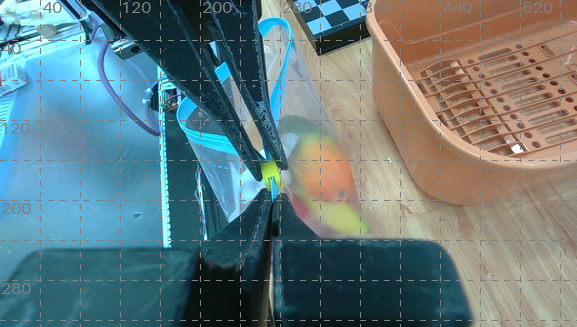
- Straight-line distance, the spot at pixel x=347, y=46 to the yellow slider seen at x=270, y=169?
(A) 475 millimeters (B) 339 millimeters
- (A) 475 millimeters
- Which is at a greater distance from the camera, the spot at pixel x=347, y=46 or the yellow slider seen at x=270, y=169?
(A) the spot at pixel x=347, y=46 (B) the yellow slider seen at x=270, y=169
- (A) the spot at pixel x=347, y=46
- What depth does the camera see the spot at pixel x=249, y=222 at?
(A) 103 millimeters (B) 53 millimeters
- (A) 103 millimeters
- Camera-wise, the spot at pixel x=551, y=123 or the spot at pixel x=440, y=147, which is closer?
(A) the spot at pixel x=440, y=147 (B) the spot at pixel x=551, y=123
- (A) the spot at pixel x=440, y=147
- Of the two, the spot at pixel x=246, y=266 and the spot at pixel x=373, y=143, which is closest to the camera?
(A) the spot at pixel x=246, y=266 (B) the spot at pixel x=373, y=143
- (A) the spot at pixel x=246, y=266
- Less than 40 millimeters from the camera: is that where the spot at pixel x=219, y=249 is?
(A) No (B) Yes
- (A) No
